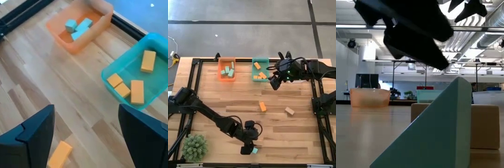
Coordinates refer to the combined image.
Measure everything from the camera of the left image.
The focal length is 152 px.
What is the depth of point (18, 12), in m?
0.60
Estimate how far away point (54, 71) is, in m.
0.47
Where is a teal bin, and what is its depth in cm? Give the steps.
Pixel: (162, 74)
Edges: (129, 49), (165, 89)
Size in pixels = √((165 − 129)² + (89 − 49)²) = 54 px
Real size ≈ 13.7 cm
Depth = focal length × real size / size in pixels = 152 × 13.7 / 54 = 38.6 cm
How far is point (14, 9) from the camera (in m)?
0.61
